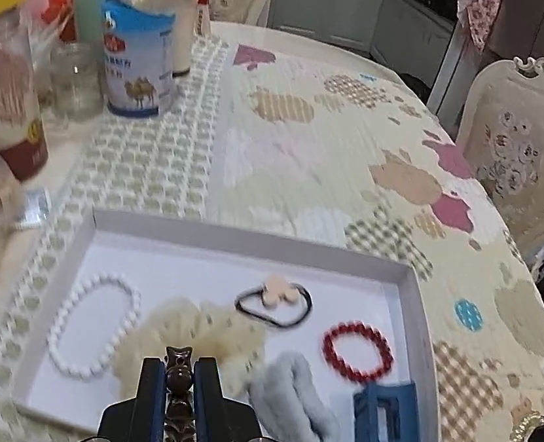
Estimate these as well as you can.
Q: Could you work out the distance between the surface at (62, 272) and the surface at (387, 39) (mm)? Roughly is fine. Format: JSON
A: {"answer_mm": 3338}
Q: Could you work out the distance between the surface at (386, 157) and the surface at (300, 191) (mm)? Roughly is fine. Format: JSON
A: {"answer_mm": 197}
Q: Could you work out the distance between the surface at (452, 273) and the surface at (201, 234) (mm)? Roughly is fine. Format: JSON
A: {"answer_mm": 312}
Q: What's the z-distance of the surface at (62, 272) from the camera (mm)? Roughly is fine. Format: JSON
A: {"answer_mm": 316}
Q: So how far away from us is the surface at (387, 39) in this picture (mm)? Roughly is fine. Format: JSON
A: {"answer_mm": 3026}
